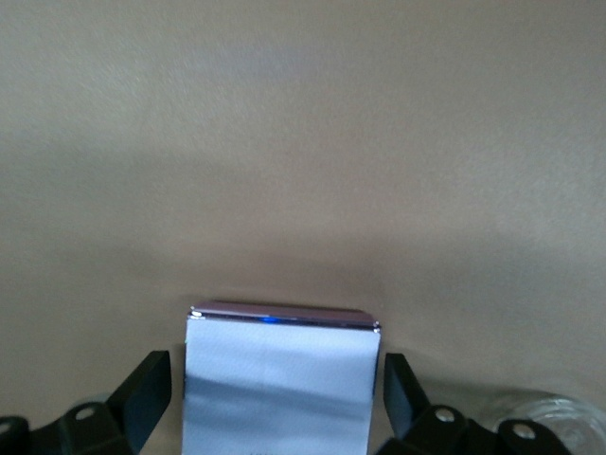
In this image, the depth of the phone at (278, 379) is roughly 0.141 m.
The image puts the spot at pixel (186, 436) at a depth of 0.141 m.
Seen from the camera, the spot at pixel (585, 358) lies at a depth of 0.155 m.
Measured point to point, the phone at (278, 379) and the spot at pixel (30, 110) are 0.145 m apart.
The depth at the spot at pixel (512, 210) is 0.148 m.
Measured from the camera, the spot at pixel (155, 252) is 0.152 m away.
Seen from the camera, the spot at pixel (30, 110) lies at a depth of 0.145 m.
Seen from the camera, the spot at pixel (535, 248) lies at a depth of 0.150 m.
